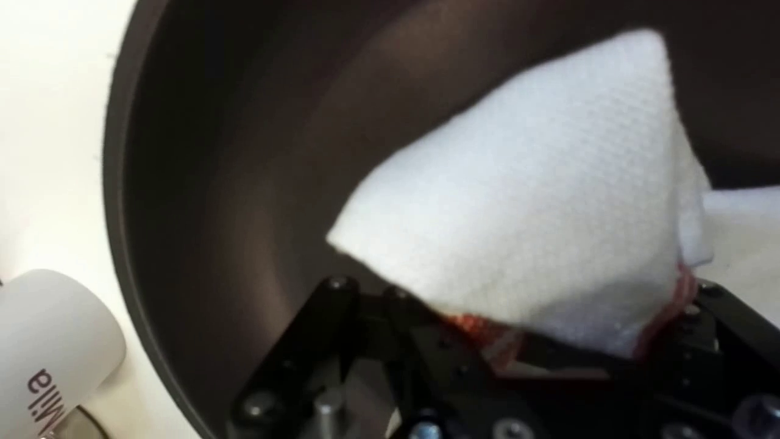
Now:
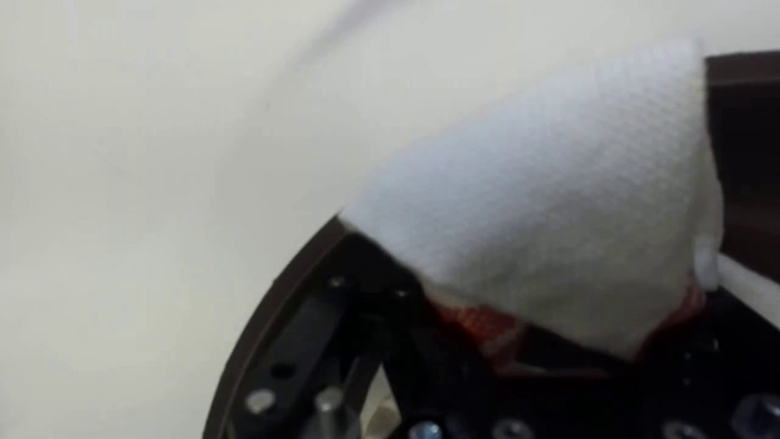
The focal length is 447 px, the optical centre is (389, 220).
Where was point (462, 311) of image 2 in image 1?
moved
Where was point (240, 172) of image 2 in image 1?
out of view
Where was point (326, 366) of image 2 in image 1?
on the gripper
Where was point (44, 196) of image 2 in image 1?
out of view
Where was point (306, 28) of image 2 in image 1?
out of view
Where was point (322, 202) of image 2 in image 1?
out of view
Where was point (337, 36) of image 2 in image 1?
out of view
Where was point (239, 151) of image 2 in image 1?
out of view
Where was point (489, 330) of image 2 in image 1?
moved
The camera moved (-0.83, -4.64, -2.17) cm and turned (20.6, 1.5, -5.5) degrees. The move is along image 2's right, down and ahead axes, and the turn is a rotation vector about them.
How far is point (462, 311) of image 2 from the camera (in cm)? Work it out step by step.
Match in image 1: it moved, so can't triangulate
Depth by eye ≈ 11.8 cm
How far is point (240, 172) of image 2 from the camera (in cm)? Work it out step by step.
Match in image 1: out of view, so can't triangulate
Depth by eye ≈ 20.2 cm
